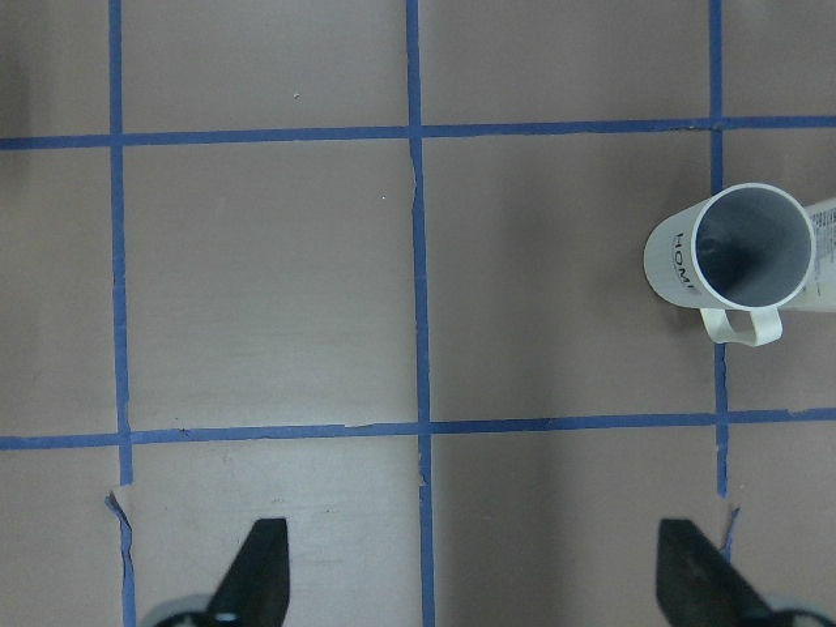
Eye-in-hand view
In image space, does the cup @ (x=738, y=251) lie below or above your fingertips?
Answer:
above
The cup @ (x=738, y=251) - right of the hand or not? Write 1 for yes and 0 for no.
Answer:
1
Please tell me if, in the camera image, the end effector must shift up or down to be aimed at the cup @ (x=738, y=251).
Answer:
up
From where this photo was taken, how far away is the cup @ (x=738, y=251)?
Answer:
approx. 0.470 m
